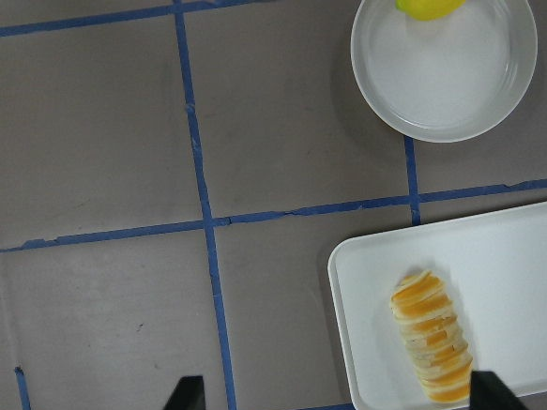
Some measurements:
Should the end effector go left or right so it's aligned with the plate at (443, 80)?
The answer is right.
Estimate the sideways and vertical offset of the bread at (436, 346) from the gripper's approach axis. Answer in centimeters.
You'd move 13.2cm to the right and 10.1cm down.
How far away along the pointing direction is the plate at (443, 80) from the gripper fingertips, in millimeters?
Roughly 339mm ahead of the tips.
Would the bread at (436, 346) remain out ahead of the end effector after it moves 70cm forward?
no
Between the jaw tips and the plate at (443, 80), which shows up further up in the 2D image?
The plate at (443, 80) is further up in the 2D image.
